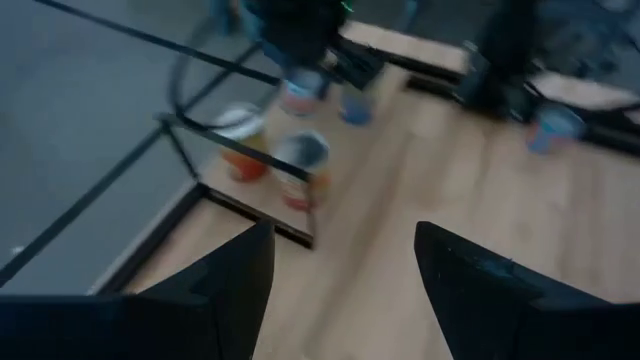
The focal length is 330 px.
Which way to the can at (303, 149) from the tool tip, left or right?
Left.

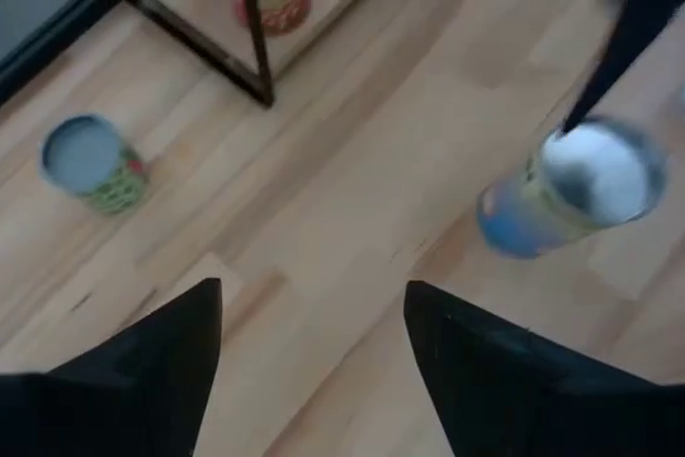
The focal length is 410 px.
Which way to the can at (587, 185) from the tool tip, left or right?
Right.

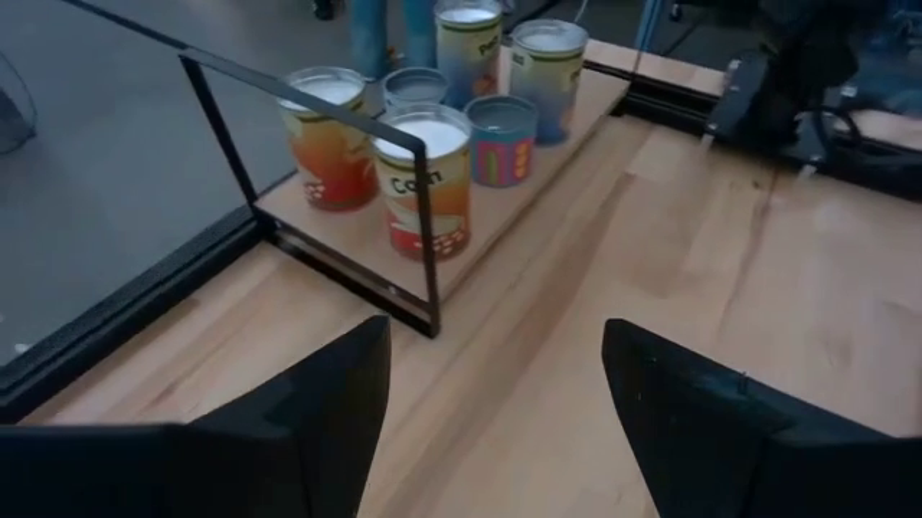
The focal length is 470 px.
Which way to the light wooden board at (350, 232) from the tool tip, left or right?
Left.

